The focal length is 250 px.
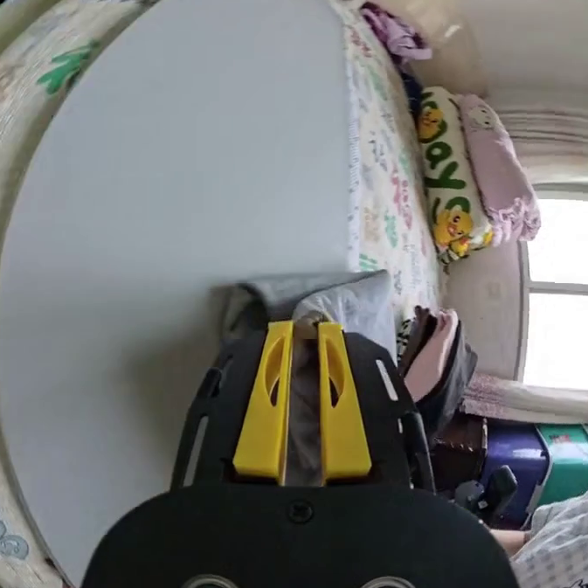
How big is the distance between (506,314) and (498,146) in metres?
1.061

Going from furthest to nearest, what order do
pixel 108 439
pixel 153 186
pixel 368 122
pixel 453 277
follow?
pixel 453 277
pixel 368 122
pixel 153 186
pixel 108 439

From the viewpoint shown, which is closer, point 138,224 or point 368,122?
point 138,224

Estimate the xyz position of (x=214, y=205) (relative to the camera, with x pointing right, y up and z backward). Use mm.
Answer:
(-80, 90, -234)

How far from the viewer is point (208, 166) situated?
229 mm

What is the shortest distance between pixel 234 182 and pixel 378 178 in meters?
0.493

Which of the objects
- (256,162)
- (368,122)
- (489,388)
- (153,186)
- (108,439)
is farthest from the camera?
(489,388)

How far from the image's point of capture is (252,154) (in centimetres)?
27.2

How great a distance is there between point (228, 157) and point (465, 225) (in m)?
1.156

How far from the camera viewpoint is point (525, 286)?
1.186 meters

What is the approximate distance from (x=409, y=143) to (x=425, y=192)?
0.287 meters

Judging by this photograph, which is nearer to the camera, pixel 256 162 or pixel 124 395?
pixel 124 395

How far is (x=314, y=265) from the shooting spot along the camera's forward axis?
1.149 ft

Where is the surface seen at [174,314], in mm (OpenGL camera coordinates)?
(-104, -16, -199)

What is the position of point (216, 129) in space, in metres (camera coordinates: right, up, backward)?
(-0.087, 0.183, -0.234)

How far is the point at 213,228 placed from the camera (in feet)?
0.762

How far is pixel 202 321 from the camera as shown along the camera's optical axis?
0.722 feet

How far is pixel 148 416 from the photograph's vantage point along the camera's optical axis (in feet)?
0.557

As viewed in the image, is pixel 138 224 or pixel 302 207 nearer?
pixel 138 224

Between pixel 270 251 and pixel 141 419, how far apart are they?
0.725ft

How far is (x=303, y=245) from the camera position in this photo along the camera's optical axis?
0.334 meters

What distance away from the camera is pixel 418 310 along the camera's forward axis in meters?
0.694

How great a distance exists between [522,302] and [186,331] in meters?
1.883
